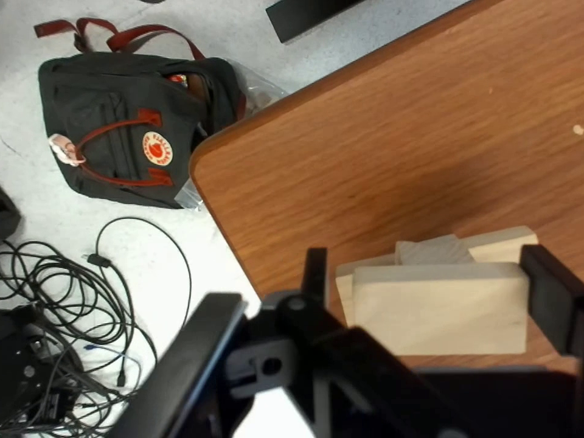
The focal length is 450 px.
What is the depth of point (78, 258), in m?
1.001
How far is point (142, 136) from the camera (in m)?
0.768
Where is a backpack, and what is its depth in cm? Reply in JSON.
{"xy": [128, 128], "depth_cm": 76.4}
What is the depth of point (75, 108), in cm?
76.3
